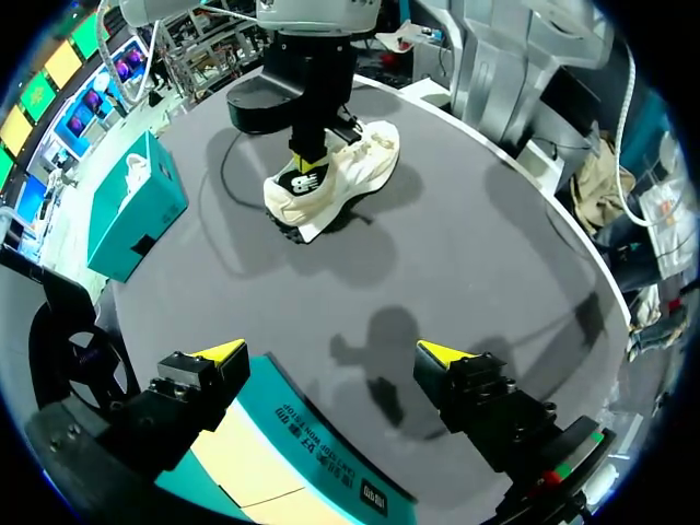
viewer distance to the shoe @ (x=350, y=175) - 33.4 centimeters
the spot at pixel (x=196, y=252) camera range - 41.0 centimeters
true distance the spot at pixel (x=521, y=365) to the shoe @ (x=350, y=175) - 41.4 centimeters
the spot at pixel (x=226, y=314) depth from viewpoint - 35.7 centimeters
